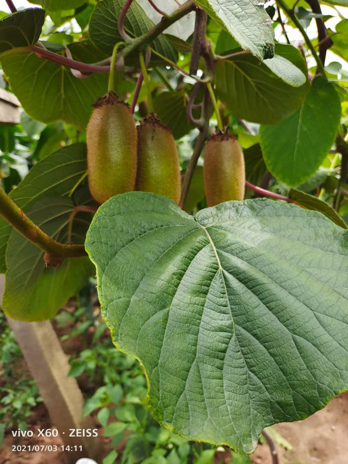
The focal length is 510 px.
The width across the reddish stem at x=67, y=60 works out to 0.5 cm.
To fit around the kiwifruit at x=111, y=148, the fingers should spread 3.2 cm.
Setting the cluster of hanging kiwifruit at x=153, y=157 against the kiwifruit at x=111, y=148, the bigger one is the cluster of hanging kiwifruit.
